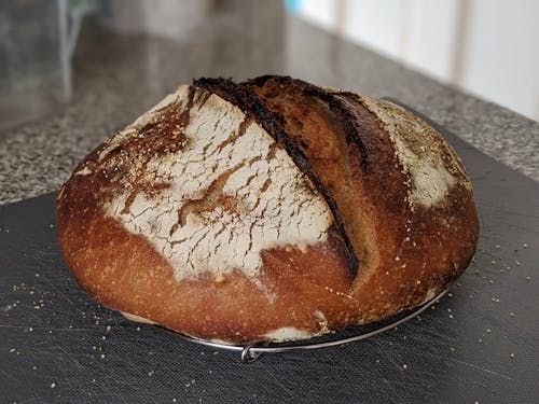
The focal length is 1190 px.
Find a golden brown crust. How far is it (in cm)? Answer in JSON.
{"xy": [287, 272], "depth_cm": 65.4}
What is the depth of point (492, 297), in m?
0.73
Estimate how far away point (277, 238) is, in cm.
65.7
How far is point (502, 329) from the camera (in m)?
0.70
